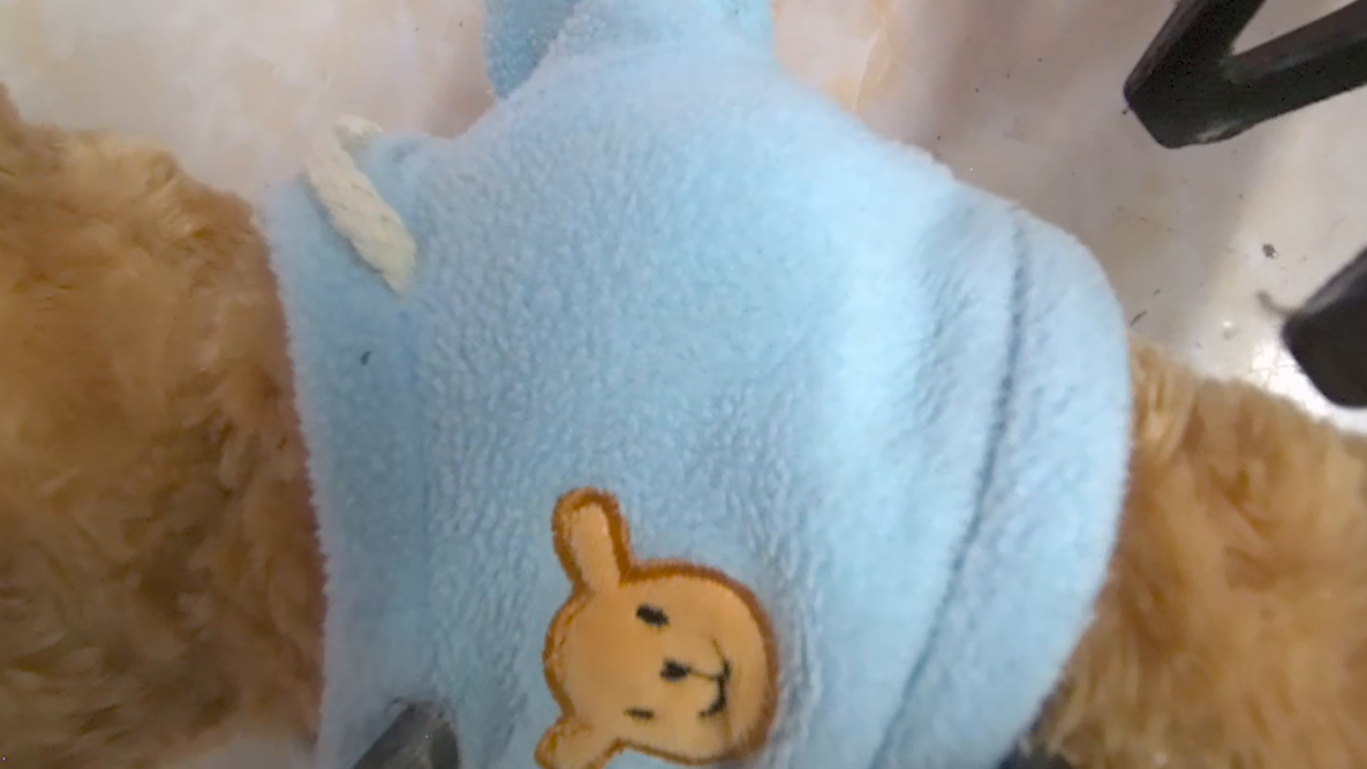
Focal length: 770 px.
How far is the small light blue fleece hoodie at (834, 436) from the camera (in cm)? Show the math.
True size ≈ 8.9 cm
Endpoints: (313, 484), (1128, 410)
Size in the image = √((1128 - 313)² + (484 - 410)²) = 818 px
Depth = focal length × true size / size in the image = 770 × 8.9 / 818 = 8.4 cm
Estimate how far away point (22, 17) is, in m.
0.242
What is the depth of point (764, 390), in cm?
8.3
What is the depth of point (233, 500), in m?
0.107
